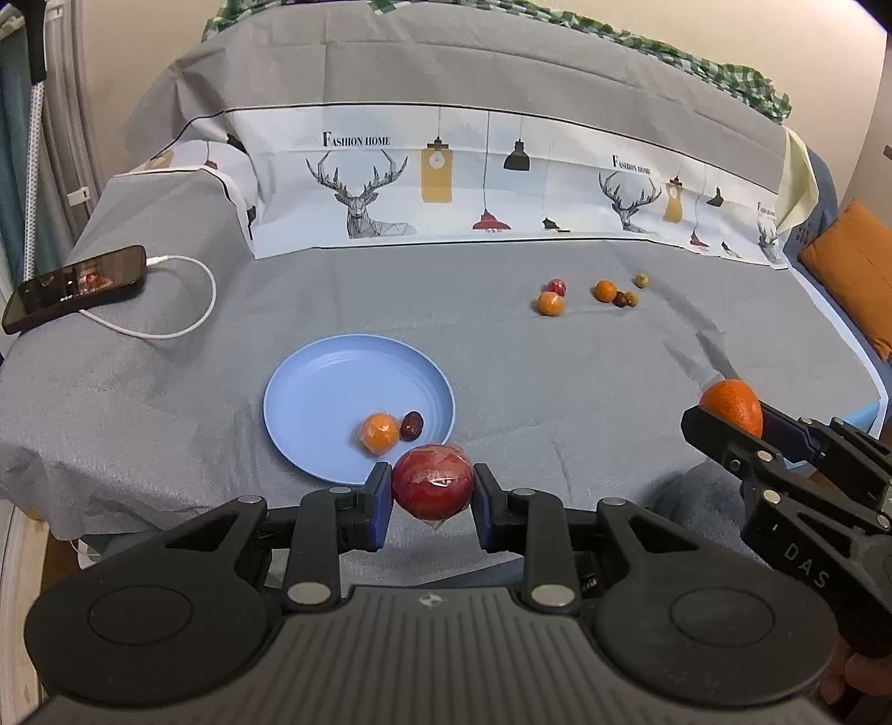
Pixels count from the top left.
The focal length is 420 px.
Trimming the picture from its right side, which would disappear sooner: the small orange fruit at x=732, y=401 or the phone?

The small orange fruit

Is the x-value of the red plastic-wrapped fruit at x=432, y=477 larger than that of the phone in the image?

Yes

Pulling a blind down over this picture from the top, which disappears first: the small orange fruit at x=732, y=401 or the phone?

The phone

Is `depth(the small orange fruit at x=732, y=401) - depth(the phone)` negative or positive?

Negative

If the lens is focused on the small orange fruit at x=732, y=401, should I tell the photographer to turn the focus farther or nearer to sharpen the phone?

Farther

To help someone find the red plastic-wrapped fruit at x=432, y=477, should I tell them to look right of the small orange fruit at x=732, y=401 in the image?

No

